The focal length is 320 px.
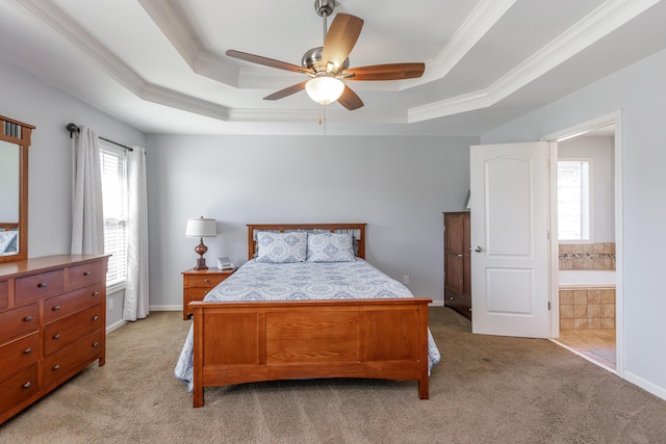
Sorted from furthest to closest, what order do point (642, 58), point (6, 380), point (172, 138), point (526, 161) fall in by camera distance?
point (172, 138)
point (526, 161)
point (642, 58)
point (6, 380)

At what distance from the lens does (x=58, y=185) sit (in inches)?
115

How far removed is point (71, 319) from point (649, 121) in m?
4.49

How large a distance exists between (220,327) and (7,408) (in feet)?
4.14

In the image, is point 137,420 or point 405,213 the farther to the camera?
point 405,213

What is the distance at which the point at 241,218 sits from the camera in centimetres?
450

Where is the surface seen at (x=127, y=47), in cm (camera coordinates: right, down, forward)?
(-153, -131, 241)

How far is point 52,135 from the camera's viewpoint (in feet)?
9.34

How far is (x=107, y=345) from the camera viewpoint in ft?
10.5

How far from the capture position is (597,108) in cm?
275

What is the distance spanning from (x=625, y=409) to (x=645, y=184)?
158 cm

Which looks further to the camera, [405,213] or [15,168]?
[405,213]

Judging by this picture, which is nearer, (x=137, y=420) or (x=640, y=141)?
(x=137, y=420)

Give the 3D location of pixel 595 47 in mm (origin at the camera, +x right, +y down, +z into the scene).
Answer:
(1812, -1206, 2225)

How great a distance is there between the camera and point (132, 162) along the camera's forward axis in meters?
3.97

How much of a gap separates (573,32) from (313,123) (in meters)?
2.62

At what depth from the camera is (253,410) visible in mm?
2123

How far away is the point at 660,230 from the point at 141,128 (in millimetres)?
5289

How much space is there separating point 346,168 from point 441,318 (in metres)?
2.36

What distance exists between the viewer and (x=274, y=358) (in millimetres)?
2225

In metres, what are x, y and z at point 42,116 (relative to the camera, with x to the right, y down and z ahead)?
(-2.47, -0.89, 2.73)

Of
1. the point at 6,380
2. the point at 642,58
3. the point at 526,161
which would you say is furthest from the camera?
the point at 526,161

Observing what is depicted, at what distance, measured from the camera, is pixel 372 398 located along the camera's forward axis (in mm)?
2246
